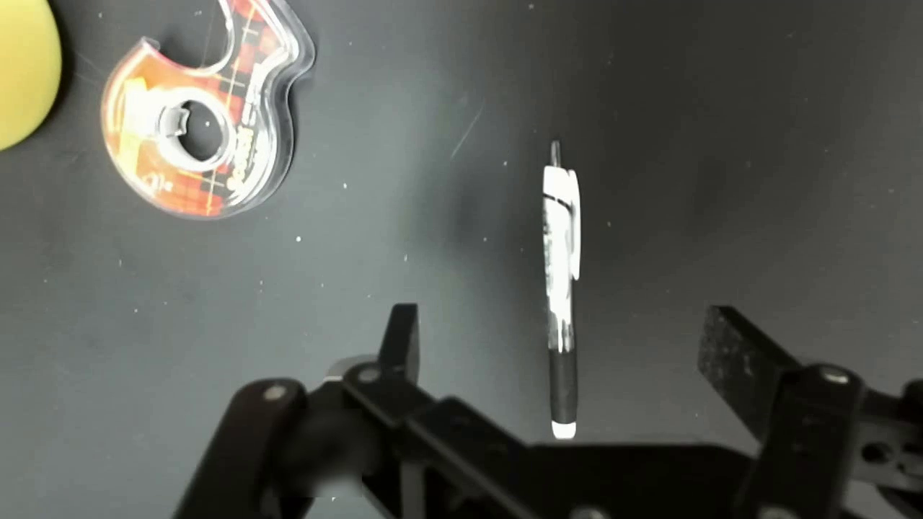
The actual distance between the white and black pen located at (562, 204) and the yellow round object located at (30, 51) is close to 7.8in.
